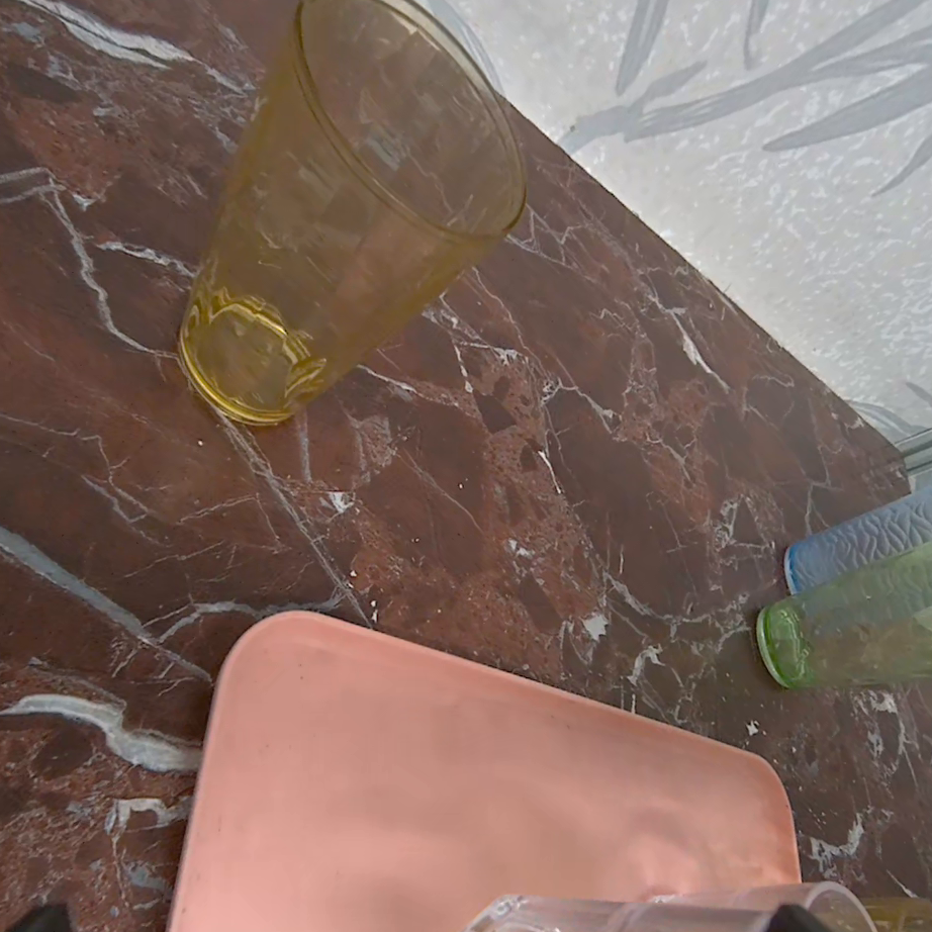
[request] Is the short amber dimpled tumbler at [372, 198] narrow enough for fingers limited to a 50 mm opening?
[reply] no
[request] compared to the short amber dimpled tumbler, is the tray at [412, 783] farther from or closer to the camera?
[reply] farther
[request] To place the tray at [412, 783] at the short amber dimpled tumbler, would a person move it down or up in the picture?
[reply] up
